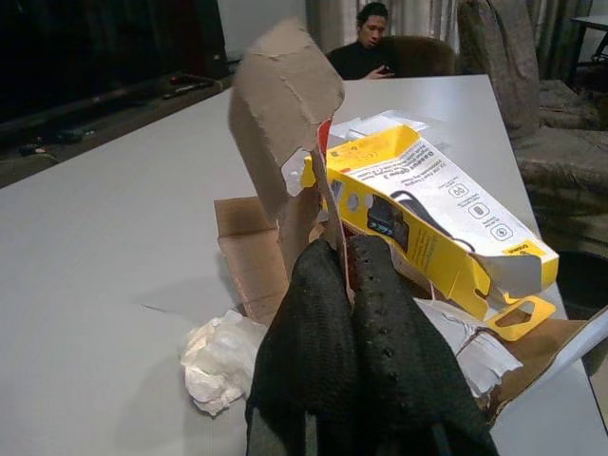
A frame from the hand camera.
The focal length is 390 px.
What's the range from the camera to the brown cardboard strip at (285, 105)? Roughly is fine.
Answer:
114 mm
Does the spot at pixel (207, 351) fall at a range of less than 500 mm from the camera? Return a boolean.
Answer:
true
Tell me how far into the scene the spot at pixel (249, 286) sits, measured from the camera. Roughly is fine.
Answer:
242 mm
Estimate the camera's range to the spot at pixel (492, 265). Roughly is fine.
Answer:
202 mm
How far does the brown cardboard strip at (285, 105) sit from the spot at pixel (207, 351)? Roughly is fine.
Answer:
147 mm
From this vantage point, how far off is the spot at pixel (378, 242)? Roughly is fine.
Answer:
92 mm
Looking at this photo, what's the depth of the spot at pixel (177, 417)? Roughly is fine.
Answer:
206 mm
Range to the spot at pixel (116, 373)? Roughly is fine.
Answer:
236 mm
